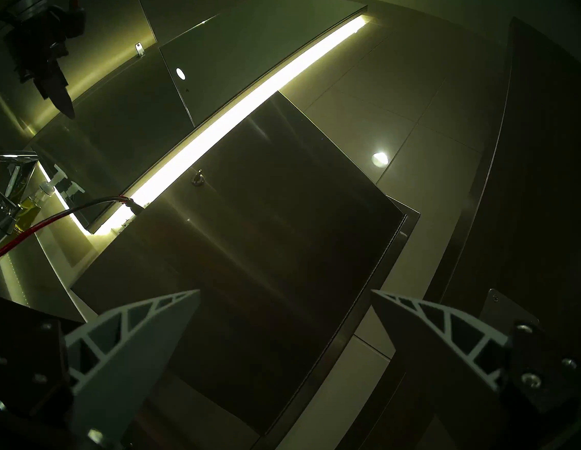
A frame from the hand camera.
- Not the pixel distance, the real one: how far is the key at pixel x=197, y=179 from the surface at x=436, y=159, in centimetres? Leave out the unit.
= 58.3
- How much further from the camera does the surface at x=496, y=148 appear to be than the surface at x=374, y=421, in centimetres? Leave out the unit.
= 13.1
- How far does the key at pixel x=197, y=179 lie from the point of view of this shot, in centimetres? Leave out the unit.
= 40.9
- camera distance: the surface at x=282, y=345 less than the surface at x=436, y=159?
= Yes.
- More than 100 centimeters between the camera and the surface at x=212, y=137?
= No.
- In terms of distance from the camera, does the surface at x=100, y=165 exceed the surface at x=238, y=175?
= Yes.
